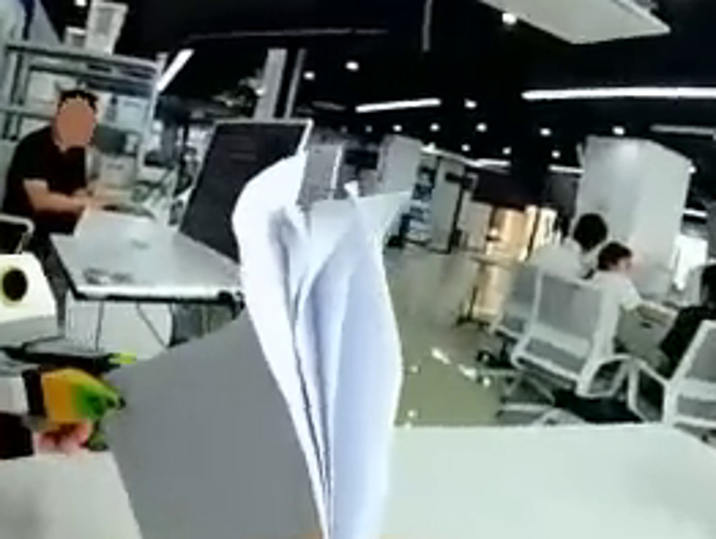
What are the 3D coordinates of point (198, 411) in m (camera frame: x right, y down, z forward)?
(-0.074, 0.066, 0.254)

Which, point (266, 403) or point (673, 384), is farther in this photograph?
point (673, 384)

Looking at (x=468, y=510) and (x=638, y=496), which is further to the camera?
(x=638, y=496)

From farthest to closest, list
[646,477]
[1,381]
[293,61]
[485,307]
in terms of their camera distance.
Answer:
[485,307] > [293,61] > [646,477] > [1,381]

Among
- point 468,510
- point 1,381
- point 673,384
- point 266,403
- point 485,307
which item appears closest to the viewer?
point 266,403

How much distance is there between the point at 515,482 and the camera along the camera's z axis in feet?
2.229

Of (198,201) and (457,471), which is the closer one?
(457,471)

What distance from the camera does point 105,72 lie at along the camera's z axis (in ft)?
15.575

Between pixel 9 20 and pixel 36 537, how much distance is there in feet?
16.770

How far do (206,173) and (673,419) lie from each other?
8.026 ft

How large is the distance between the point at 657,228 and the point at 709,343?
4230mm

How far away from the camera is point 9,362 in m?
0.308

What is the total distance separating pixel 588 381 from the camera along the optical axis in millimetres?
2776

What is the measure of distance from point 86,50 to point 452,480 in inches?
187.25

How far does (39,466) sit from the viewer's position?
45.9 cm

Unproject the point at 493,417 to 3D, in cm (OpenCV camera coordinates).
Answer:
(82.6, 89.0, 335.2)

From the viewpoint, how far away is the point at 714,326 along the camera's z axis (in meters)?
2.251

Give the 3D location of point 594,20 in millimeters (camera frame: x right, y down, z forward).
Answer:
(1493, -1561, 3161)

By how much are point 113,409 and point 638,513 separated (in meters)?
0.660

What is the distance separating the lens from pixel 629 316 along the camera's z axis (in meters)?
2.824

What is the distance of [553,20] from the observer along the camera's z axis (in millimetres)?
3370

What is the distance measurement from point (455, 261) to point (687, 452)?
454.9 cm

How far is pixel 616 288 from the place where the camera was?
2754mm
